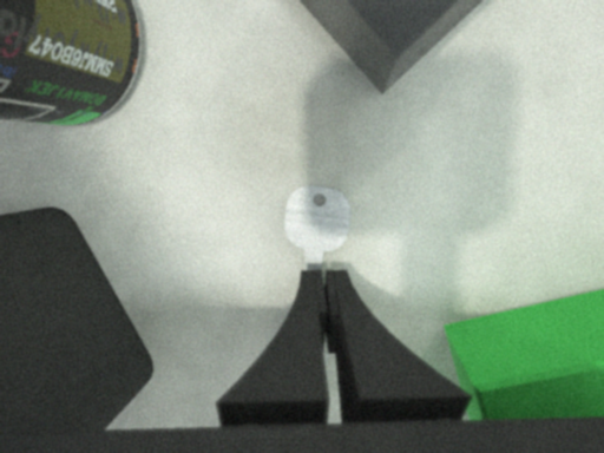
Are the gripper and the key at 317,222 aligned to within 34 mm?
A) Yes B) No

A

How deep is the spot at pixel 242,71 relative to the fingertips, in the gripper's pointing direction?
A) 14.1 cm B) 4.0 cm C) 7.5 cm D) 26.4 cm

B

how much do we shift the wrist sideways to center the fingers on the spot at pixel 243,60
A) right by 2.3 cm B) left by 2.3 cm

B

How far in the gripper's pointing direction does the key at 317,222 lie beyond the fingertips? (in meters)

0.014 m

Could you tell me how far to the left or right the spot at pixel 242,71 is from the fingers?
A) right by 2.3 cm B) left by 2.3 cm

B

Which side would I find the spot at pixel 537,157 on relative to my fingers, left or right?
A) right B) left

A

